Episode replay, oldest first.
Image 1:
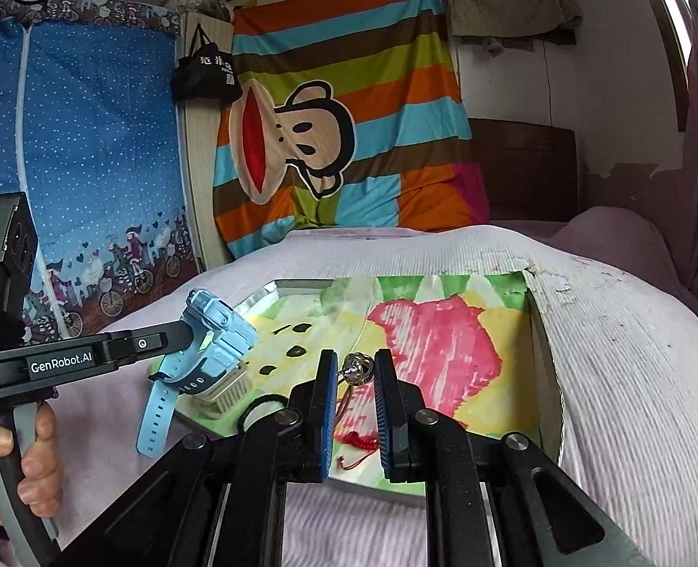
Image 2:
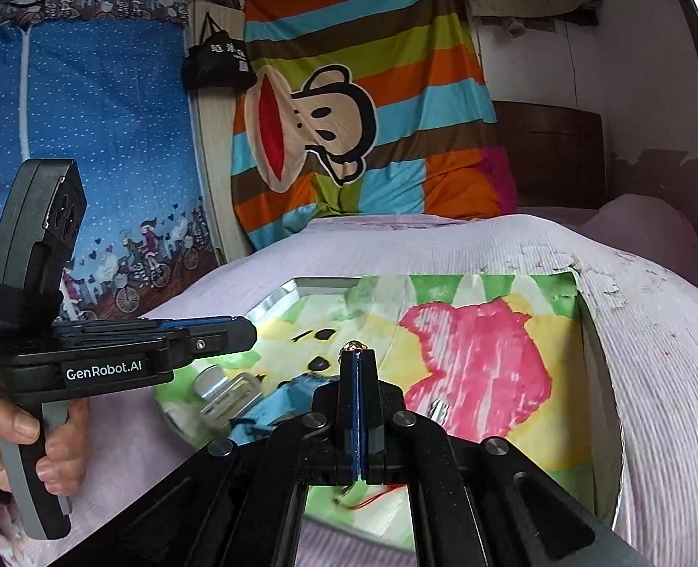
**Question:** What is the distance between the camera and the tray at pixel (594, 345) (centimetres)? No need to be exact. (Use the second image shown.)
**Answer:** 17

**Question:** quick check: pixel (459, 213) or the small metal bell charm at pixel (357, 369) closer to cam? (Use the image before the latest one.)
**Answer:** small metal bell charm at pixel (357, 369)

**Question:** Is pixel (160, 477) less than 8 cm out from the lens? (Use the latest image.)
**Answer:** no

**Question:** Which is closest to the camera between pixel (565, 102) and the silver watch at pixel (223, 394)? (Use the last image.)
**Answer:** silver watch at pixel (223, 394)

